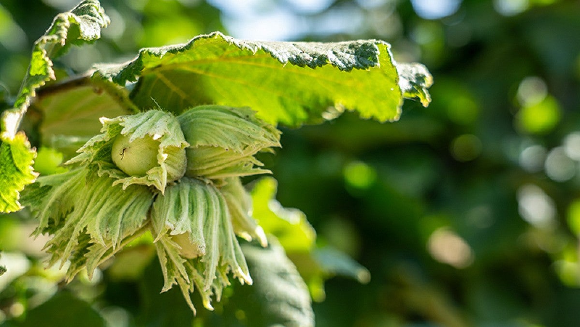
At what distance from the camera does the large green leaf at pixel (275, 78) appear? It's roughly 290 millimeters from the lens.
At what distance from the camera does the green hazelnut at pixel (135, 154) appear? It's roughly 247 millimeters from the lens.
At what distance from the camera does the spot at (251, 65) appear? It's roughly 283 millimeters from the lens.
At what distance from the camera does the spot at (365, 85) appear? It's roughly 284 millimeters from the lens.
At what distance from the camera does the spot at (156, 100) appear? It's roughly 284 millimeters from the lens.
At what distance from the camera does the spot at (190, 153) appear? It's roughly 260 millimeters from the lens.
